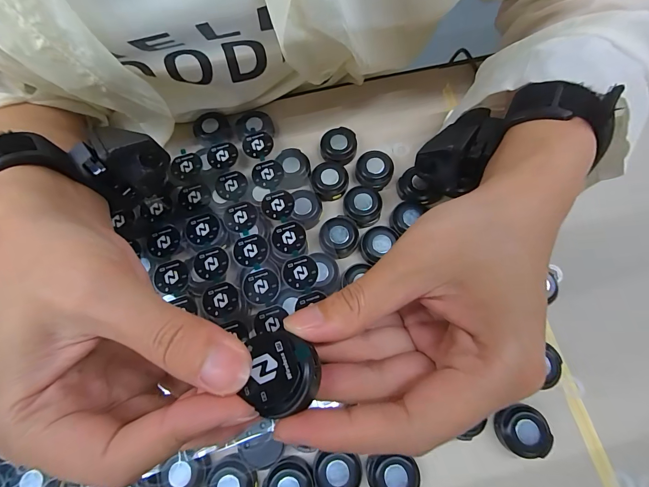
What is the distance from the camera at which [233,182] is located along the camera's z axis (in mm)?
250

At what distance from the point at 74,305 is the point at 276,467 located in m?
0.16

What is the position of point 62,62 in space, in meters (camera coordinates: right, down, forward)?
(-0.136, -0.094, 0.168)

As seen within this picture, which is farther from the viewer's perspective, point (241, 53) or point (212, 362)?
point (241, 53)

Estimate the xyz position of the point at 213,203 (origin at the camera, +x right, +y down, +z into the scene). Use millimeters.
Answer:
(-84, -31, 246)

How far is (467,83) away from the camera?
28.5cm

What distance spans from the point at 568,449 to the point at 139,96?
0.36 meters

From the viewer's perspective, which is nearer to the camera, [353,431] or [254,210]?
[353,431]

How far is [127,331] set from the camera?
10.6cm

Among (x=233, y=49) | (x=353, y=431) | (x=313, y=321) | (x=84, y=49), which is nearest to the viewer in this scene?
(x=353, y=431)

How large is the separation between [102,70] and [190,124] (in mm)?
91

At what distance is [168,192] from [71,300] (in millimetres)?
158

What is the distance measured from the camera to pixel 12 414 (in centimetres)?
10.4

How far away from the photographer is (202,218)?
0.24 meters

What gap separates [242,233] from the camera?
23.9 cm

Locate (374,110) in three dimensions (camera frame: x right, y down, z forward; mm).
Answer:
(42, -113, 277)

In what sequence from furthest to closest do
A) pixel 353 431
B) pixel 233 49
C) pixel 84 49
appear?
pixel 233 49 > pixel 84 49 > pixel 353 431

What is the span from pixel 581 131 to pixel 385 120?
148 mm

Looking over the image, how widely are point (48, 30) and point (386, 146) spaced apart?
21.7 cm

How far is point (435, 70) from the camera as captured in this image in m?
0.30

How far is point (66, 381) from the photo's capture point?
11.4 cm

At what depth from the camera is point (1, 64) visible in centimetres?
17.6

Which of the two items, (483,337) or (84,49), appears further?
(84,49)
